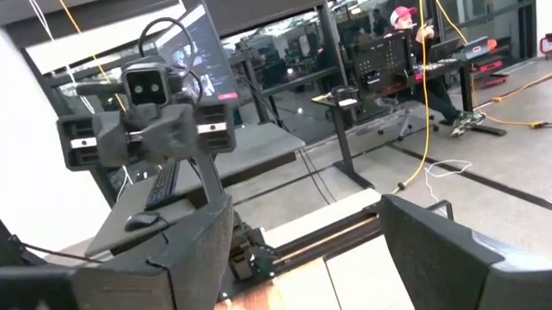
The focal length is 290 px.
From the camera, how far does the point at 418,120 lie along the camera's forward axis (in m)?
3.31

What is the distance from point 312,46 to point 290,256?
330.7cm

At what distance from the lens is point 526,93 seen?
324.2 cm

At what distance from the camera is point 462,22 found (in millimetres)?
3869

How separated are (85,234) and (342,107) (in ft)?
9.68

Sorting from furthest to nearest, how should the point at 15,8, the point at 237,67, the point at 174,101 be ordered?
the point at 15,8 → the point at 237,67 → the point at 174,101

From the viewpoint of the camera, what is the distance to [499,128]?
8.944ft

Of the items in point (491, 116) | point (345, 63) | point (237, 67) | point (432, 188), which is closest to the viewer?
point (237, 67)

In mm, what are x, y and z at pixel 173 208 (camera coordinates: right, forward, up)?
(-349, 1002, -184)

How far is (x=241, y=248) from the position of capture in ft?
2.01

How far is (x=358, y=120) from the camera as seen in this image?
3.90 metres

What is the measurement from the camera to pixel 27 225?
267.2 cm

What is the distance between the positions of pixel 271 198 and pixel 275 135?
5.863ft

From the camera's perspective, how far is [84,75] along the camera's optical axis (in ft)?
10.03

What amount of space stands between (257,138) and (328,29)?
105.92 inches

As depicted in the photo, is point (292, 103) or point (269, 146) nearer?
point (269, 146)

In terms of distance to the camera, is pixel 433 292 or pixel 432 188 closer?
pixel 433 292

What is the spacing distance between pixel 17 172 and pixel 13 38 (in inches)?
50.07

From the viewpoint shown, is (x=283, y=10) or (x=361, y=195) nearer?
(x=361, y=195)

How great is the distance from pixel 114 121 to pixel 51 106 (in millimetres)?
3473

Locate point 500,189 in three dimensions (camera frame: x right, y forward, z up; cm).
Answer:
(154.9, 195.8, -23.7)

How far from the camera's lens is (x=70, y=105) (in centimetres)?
311.2

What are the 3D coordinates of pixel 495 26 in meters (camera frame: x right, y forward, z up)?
(3.091, 3.991, 1.814)
